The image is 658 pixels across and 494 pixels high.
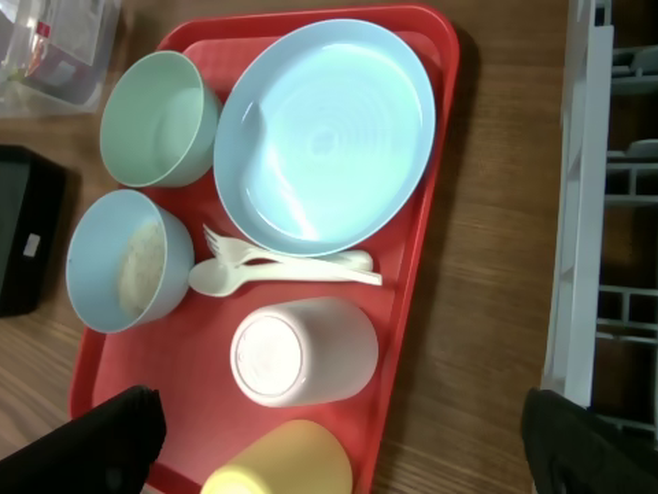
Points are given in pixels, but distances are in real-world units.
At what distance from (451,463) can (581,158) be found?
203mm

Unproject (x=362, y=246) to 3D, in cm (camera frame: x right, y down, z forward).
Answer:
(2.5, -0.1, 32.8)

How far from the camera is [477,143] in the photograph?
304mm

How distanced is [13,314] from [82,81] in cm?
25.2

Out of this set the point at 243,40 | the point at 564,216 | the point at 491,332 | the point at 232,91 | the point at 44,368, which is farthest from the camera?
the point at 44,368

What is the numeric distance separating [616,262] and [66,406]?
1.613 ft

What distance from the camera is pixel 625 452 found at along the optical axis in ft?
0.21

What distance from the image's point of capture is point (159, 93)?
1.366ft

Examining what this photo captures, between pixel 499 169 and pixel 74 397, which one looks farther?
pixel 74 397

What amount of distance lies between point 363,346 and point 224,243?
0.467 feet

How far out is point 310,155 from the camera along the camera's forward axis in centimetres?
35.5

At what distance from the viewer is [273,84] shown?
37.3 centimetres

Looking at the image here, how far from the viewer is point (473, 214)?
11.76 inches

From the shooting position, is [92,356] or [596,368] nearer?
[596,368]

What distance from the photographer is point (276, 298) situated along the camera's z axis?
35.4 centimetres

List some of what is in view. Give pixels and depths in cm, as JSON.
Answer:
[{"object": "white cup", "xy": [307, 358], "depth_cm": 24.3}]

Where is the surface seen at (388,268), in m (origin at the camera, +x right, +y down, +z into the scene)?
(0.043, 0.015, 0.317)

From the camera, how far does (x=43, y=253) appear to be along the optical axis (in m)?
0.48
